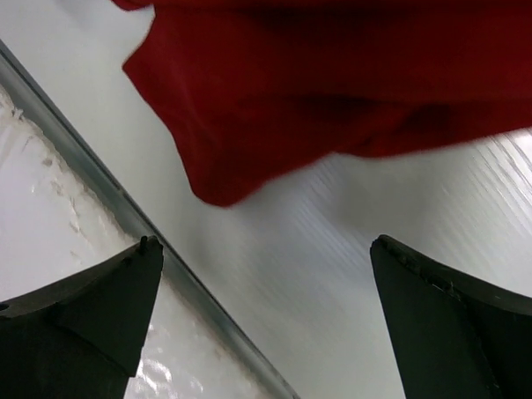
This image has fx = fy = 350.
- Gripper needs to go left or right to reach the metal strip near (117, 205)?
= left
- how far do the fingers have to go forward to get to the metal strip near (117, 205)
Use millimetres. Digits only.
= 52
